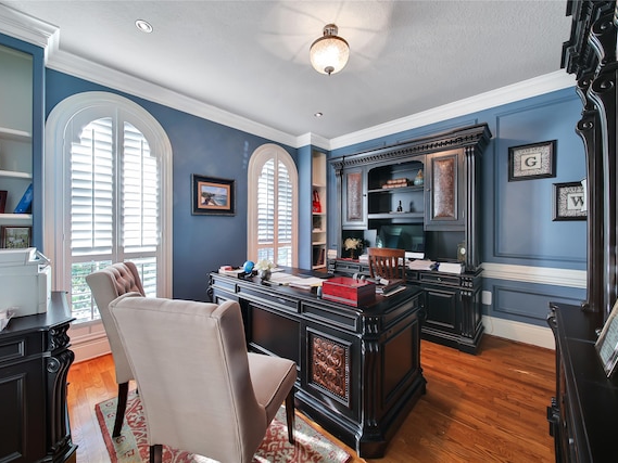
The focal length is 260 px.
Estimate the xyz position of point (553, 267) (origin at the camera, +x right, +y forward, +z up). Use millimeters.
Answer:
(2630, 2943, -388)

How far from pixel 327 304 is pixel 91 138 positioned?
2.84 m

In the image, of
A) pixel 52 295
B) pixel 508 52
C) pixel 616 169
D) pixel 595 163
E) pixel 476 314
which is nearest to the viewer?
pixel 616 169

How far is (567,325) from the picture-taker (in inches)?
47.5

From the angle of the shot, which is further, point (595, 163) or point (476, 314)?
point (476, 314)

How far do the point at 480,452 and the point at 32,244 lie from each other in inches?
140

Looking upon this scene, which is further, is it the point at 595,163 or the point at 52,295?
the point at 52,295

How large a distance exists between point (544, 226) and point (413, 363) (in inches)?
90.2

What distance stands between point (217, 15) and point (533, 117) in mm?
3404

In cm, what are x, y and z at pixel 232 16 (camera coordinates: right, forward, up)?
(-58, 197, 163)

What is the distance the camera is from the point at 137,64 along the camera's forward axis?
2.57 m

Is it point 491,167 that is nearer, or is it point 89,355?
point 89,355

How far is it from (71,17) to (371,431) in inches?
142

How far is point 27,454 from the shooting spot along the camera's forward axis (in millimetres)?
1206

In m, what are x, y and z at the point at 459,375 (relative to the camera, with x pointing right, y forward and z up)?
(1.36, 2.43, -1.31)

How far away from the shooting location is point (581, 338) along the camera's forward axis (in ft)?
3.48

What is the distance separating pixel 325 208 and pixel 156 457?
425 cm

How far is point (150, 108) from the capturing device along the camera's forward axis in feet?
9.82

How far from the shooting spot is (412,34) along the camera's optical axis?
7.17 feet

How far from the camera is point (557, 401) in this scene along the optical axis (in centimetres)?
157

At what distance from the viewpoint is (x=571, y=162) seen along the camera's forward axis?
2.84 m

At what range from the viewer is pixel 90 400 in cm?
195

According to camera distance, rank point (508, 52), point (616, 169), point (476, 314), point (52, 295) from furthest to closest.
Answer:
point (476, 314), point (508, 52), point (52, 295), point (616, 169)
